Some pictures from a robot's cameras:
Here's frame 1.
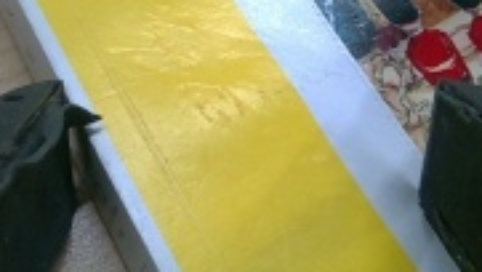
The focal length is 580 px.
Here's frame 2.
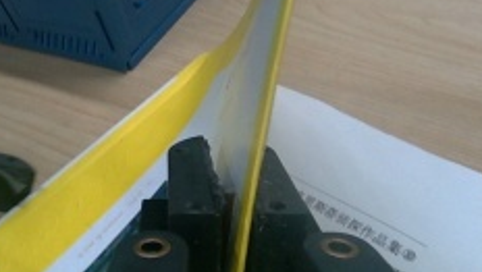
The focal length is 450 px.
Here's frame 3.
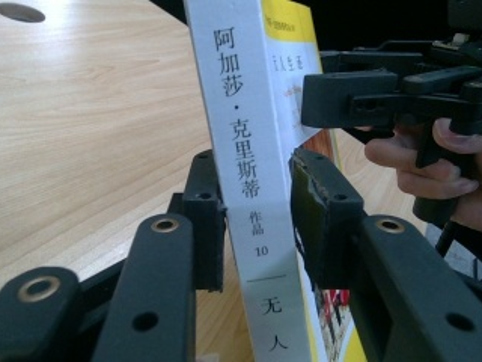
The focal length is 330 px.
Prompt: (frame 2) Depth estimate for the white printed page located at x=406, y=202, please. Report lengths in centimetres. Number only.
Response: 16.1

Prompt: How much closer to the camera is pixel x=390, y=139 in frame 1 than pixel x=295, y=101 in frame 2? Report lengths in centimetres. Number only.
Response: 8.5

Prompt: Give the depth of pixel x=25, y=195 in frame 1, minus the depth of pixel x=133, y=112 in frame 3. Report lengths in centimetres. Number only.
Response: -25.2

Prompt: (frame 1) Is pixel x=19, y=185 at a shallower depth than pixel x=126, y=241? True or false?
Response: true

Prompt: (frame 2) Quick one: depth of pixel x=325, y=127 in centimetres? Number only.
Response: 18.6

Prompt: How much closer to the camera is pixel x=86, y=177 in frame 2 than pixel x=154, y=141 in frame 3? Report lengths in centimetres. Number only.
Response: 12.2

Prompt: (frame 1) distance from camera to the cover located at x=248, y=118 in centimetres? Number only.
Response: 10.6

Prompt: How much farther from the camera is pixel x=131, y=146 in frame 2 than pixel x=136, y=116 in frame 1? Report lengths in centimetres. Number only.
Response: 9.3

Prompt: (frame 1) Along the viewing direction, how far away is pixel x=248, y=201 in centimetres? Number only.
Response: 9.9

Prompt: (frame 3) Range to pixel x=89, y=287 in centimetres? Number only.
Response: 6.3

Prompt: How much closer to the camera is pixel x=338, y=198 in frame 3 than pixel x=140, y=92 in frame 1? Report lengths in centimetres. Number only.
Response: 2.2

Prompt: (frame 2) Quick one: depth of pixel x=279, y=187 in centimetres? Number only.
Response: 8.6

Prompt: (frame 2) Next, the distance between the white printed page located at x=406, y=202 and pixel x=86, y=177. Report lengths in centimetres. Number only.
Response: 12.2

